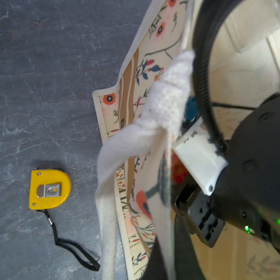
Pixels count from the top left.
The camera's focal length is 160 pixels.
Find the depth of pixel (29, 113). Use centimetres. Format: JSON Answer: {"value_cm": 31.1}
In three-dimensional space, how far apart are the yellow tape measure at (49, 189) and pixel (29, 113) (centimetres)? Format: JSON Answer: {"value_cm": 12.9}
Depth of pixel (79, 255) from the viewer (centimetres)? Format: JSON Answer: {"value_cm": 30.0}
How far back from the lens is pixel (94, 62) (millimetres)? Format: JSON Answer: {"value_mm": 343}
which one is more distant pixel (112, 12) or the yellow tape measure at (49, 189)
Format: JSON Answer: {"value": "pixel (112, 12)"}
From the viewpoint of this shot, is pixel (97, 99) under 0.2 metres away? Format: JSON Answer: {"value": false}
